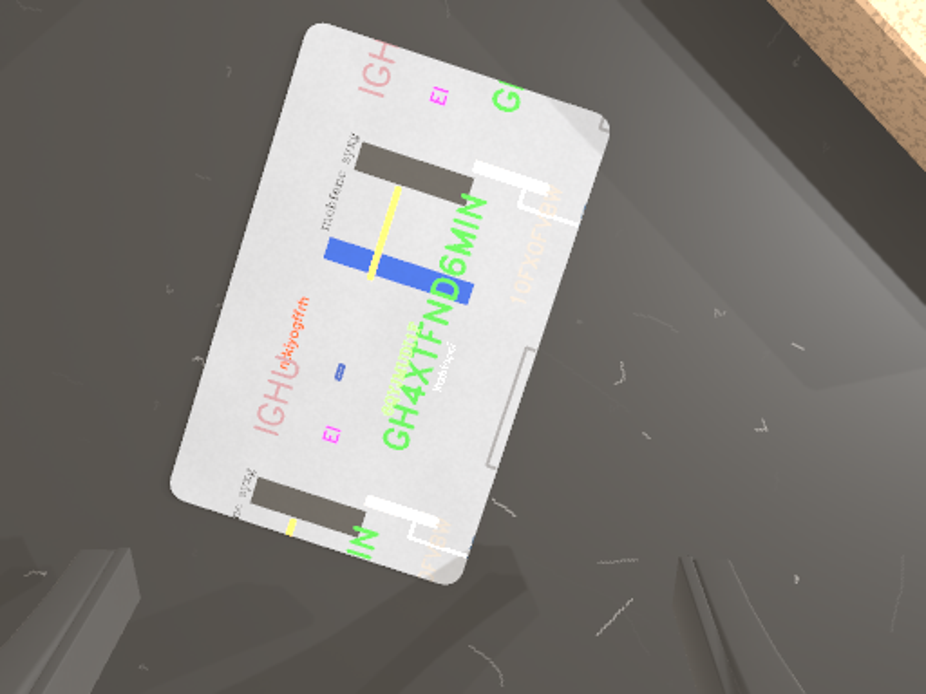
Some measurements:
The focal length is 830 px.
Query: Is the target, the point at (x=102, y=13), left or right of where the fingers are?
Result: left
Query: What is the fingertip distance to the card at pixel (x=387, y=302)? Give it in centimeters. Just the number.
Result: 5
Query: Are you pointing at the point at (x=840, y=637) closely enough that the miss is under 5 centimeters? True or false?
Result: False
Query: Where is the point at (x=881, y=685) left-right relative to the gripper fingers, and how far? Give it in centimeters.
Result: right by 8
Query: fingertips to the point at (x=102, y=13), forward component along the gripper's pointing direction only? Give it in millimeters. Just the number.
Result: 57
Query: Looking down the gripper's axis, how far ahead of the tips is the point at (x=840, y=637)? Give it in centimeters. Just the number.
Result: 2
